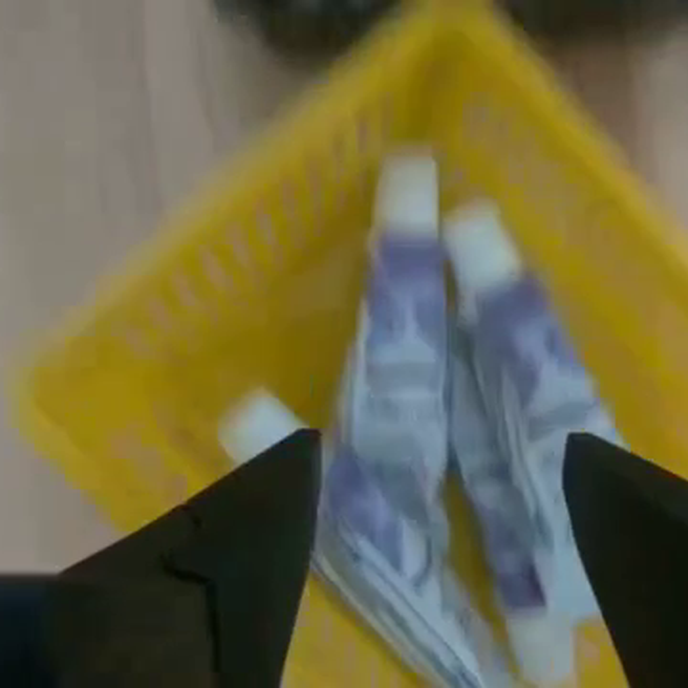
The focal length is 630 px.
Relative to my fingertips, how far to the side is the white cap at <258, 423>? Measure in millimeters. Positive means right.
-40
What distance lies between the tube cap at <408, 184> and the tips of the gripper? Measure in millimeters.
62
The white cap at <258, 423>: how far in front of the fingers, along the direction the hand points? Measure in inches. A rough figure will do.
1
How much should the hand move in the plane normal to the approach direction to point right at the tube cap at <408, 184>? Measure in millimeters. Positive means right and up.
-8, 41
